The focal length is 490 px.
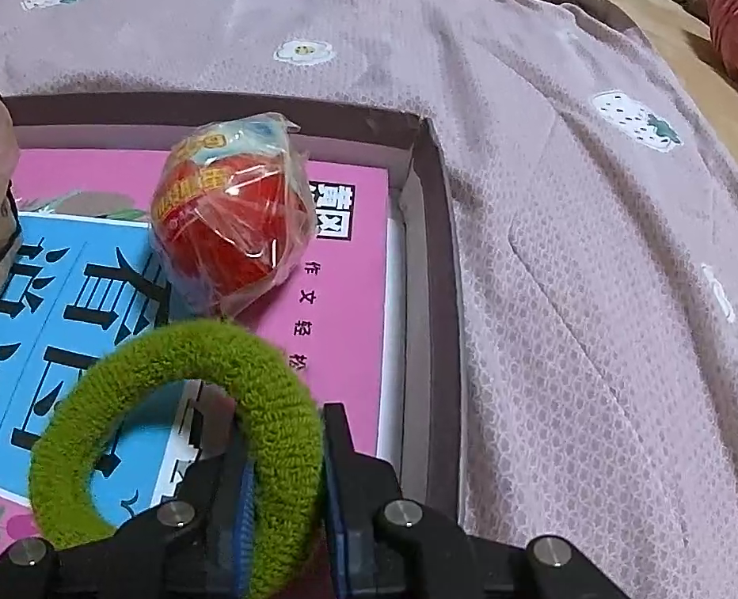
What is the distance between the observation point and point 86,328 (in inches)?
5.70

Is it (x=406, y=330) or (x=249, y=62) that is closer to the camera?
(x=406, y=330)

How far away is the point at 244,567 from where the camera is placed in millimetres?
68

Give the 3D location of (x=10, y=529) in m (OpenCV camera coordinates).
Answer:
(-0.099, 0.068, 0.099)

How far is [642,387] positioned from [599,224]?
8.4 cm

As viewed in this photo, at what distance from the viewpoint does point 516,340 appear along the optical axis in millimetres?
161

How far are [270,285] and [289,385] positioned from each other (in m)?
0.033

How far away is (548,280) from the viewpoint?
0.592ft

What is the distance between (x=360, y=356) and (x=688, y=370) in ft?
0.442

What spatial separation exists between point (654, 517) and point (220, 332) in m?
0.145

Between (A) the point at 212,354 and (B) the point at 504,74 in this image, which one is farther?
(B) the point at 504,74

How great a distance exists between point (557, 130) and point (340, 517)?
247 millimetres

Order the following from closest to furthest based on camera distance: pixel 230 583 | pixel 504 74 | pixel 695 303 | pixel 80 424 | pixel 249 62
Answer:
pixel 230 583
pixel 80 424
pixel 695 303
pixel 249 62
pixel 504 74

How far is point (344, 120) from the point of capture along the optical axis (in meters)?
0.199

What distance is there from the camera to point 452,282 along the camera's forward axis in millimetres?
143

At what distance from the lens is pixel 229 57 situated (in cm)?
25.7

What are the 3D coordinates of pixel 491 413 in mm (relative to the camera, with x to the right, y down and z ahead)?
(38, 34, 143)

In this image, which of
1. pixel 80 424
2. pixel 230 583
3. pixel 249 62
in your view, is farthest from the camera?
pixel 249 62

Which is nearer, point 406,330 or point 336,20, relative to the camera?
point 406,330

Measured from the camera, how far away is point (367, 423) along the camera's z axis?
0.138 metres

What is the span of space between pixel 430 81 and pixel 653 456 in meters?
0.217

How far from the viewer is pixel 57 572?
56mm

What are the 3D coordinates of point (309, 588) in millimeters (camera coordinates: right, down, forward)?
(-13, 73, 107)
